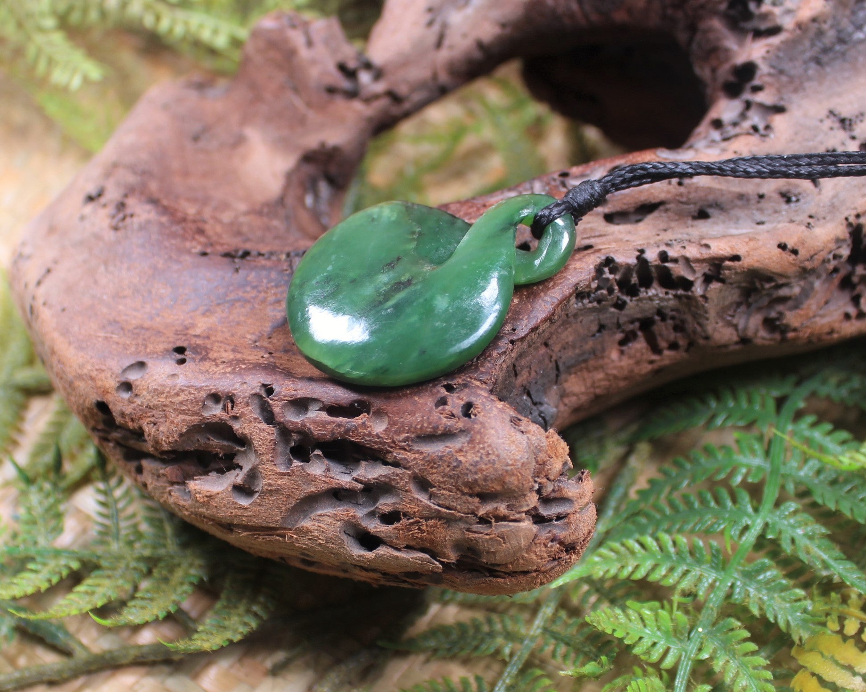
How far back from the lens is the spot at pixel <218, 417> in centimetres? Leave out the unit.

16.8

What distance is there between the spot at pixel <218, 417> and the loop of jade pendant seen at <416, 288> in centimetres? Leave out the unit.

3.5

How far off is the loop of jade pendant from whoever took this picture in centimetres? Leave out the unit.

16.9

Would the spot at pixel <141, 376> be farther from the viewpoint than the spot at pixel <394, 21>? Return a boolean.

false

what is distance of the spot at pixel <671, 0> to the camera
Answer in centimetres. Leave out the unit.

21.1

Between the spot at pixel <671, 0> and the spot at pixel <141, 376>, how far is it in centimetres? Leave out the unit.

11.9

